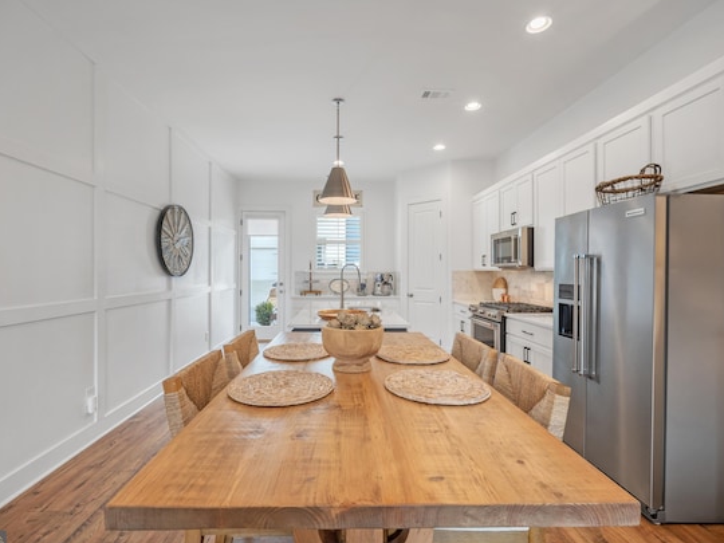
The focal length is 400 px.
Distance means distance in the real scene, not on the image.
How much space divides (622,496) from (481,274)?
479 cm

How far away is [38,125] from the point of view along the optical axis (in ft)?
7.34

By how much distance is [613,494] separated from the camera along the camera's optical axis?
0.79 meters

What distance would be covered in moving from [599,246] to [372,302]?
408 centimetres

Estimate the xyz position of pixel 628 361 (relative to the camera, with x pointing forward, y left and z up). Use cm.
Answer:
(208, -137, -46)

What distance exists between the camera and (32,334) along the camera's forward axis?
2.20m

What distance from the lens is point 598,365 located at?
2.28 metres

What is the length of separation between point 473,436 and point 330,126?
3.62 m

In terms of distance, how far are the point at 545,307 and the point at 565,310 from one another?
135 centimetres

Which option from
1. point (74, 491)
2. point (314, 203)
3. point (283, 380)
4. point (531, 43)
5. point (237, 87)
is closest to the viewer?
point (283, 380)

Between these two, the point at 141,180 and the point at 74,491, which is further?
the point at 141,180

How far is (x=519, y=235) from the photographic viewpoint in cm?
390

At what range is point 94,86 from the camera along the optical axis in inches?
108

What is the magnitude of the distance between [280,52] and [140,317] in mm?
2454

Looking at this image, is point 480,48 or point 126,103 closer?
point 480,48

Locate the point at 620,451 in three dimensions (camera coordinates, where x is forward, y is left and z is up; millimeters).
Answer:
(2111, -1349, -943)

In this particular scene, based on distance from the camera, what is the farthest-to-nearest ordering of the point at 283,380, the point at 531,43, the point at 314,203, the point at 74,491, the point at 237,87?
1. the point at 314,203
2. the point at 237,87
3. the point at 531,43
4. the point at 74,491
5. the point at 283,380

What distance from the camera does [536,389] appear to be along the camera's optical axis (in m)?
1.38

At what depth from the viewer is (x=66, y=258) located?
2.47 meters

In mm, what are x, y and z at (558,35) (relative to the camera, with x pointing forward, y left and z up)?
(2515, -1221, 1471)

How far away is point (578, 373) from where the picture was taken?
242 cm

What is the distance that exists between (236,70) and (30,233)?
173 centimetres

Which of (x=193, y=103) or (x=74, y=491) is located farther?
(x=193, y=103)
